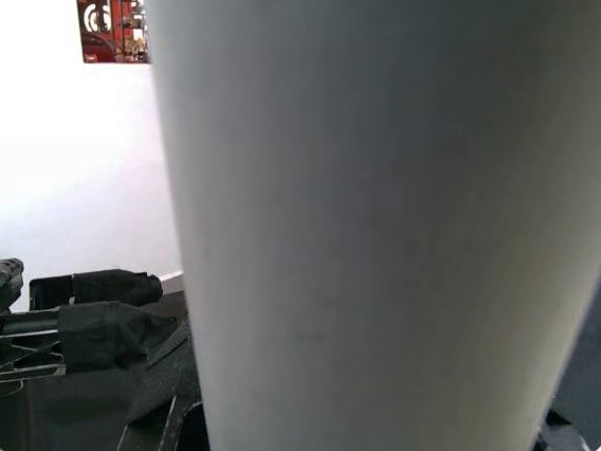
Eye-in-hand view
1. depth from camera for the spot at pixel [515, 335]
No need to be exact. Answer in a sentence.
The spot at pixel [515, 335] lies at roughly 5 cm from the camera.
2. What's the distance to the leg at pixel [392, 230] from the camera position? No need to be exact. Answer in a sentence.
In camera coordinates, the leg at pixel [392, 230] has a depth of 4 cm.
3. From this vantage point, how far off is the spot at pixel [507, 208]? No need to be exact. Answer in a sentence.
The distance from the camera to the spot at pixel [507, 208] comes out to 4 cm.
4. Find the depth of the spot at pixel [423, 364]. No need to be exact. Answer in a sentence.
The camera depth at the spot at pixel [423, 364] is 5 cm.
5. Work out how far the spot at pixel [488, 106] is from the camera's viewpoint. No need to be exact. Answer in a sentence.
The distance between the lens and the spot at pixel [488, 106] is 4 cm.
